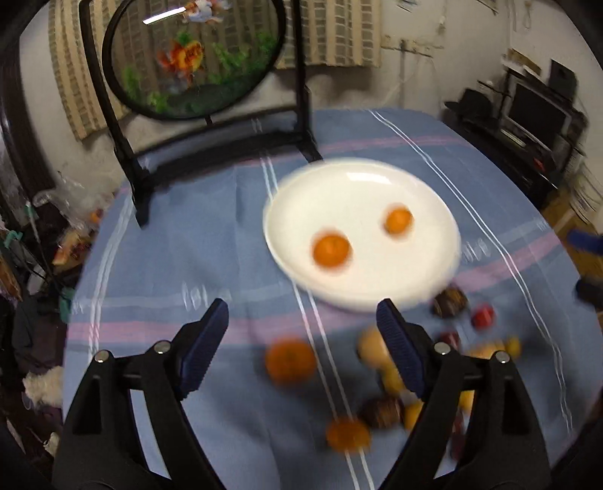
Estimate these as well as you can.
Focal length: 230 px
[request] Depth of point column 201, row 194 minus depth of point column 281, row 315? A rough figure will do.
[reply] Along the viewing axis, point column 201, row 194 lies beyond point column 281, row 315 by 5 inches.
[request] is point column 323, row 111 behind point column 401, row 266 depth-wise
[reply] yes
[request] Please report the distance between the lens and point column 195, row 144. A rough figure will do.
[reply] The z-distance from the camera to point column 195, row 144 is 20 inches.
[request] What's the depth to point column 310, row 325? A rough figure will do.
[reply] Seen from the camera, point column 310, row 325 lies at a depth of 9 inches.
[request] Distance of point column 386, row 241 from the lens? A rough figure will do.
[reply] Point column 386, row 241 sits 11 inches from the camera.
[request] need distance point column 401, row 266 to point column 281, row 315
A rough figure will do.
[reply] The straight-line distance between point column 401, row 266 and point column 281, row 315 is 6 inches.
